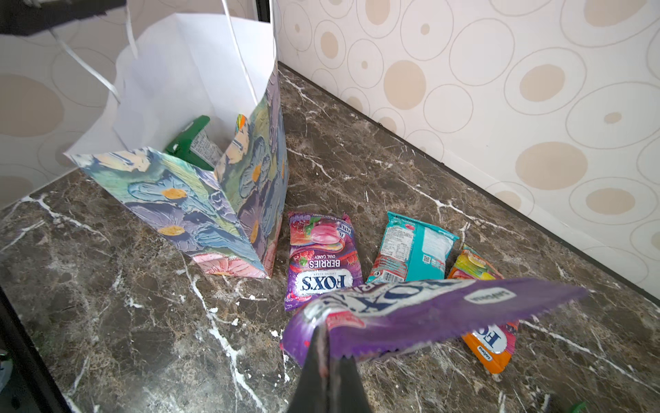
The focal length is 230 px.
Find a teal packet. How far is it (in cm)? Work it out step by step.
Location: (411, 250)
Opposite edges: (380, 247), (446, 267)
Size in pixels = √((446 − 380)² + (267 − 247)²) = 69 px
Actual size ≈ 11.5 cm
Depth = focal length × actual size ÷ size in pixels = 230 × 11.5 ÷ 69 = 38.3 cm
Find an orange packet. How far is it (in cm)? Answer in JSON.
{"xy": [491, 352], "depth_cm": 34.1}
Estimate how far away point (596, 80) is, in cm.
35.1
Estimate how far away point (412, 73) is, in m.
0.52
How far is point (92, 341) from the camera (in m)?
0.33
